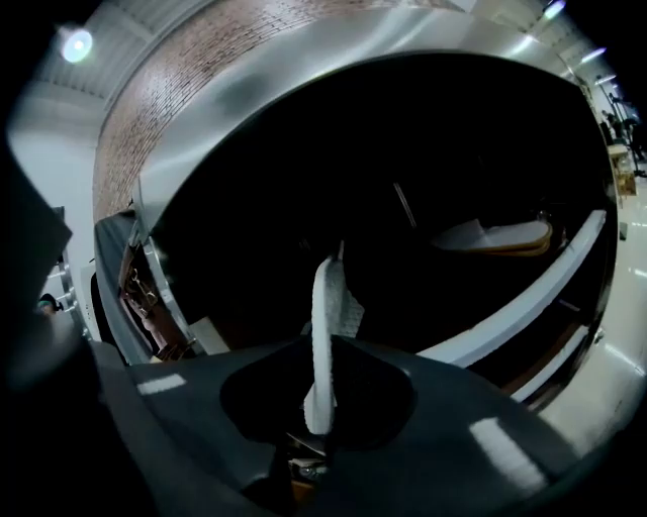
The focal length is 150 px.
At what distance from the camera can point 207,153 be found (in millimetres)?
67

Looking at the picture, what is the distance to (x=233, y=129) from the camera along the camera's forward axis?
0.062 metres

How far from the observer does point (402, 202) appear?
1.399ft
